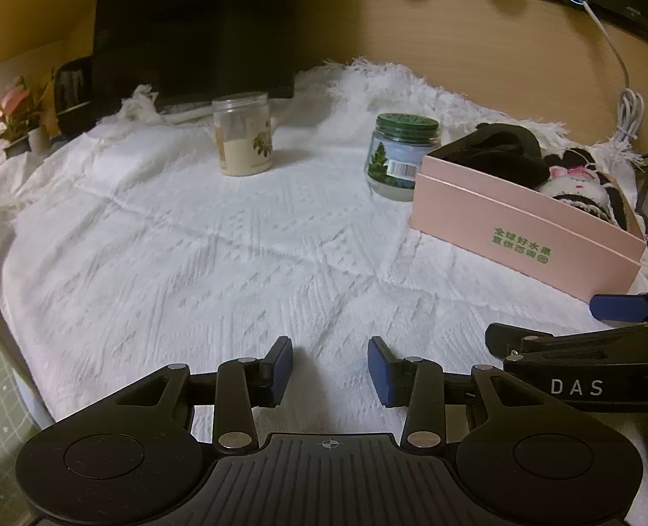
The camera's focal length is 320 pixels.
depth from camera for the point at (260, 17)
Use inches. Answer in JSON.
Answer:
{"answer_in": 15.2}
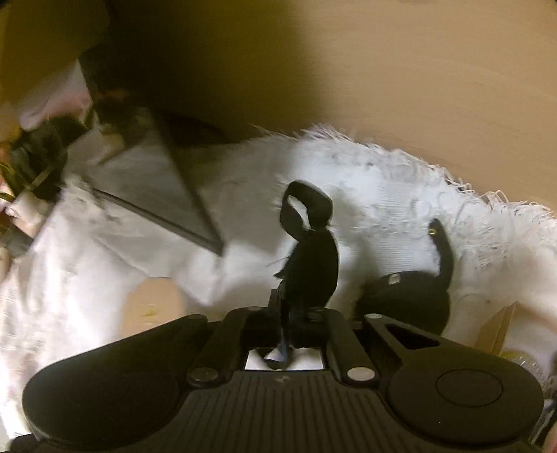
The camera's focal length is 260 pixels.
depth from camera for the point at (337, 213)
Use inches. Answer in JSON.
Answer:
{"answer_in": 9.4}
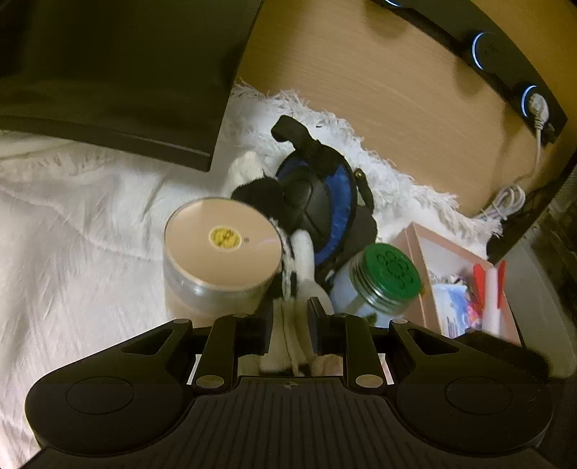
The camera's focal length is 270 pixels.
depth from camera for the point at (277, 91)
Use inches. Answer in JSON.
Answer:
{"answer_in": 11.5}
